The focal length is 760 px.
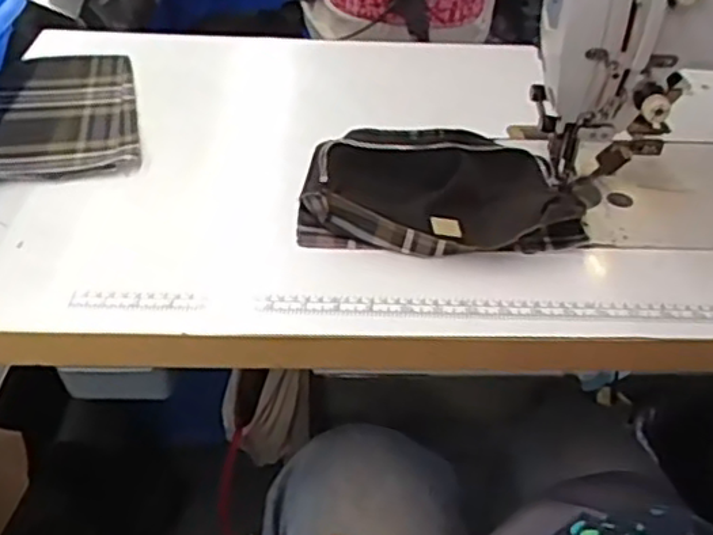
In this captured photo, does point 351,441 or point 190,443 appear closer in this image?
point 351,441

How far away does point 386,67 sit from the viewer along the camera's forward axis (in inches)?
36.58

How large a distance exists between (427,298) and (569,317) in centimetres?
10.9

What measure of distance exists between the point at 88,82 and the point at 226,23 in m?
1.045

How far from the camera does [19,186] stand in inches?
26.34

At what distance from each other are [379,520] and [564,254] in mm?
261

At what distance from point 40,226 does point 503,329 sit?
0.388 m

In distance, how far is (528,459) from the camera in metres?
1.114

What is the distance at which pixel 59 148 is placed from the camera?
2.351 ft

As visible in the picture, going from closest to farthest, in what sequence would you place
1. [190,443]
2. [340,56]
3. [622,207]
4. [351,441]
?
[351,441], [622,207], [340,56], [190,443]

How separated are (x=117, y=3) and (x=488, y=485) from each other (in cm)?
125.6

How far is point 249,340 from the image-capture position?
0.552 metres

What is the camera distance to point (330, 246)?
632mm

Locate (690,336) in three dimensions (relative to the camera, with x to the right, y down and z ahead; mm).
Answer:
(249, 51, 558)

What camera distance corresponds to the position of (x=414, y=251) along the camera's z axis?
0.616 metres

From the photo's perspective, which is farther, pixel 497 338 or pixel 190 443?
pixel 190 443

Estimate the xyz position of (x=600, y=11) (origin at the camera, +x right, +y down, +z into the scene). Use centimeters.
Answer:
(18.5, -19.4, 56.7)

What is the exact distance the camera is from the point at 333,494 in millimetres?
576

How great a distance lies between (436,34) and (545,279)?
940mm

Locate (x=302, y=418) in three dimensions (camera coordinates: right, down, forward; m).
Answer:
(-0.069, 0.192, 0.965)

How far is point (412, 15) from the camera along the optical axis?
139.3 cm

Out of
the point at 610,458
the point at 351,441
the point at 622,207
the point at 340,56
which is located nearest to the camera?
the point at 351,441

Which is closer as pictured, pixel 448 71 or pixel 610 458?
pixel 448 71
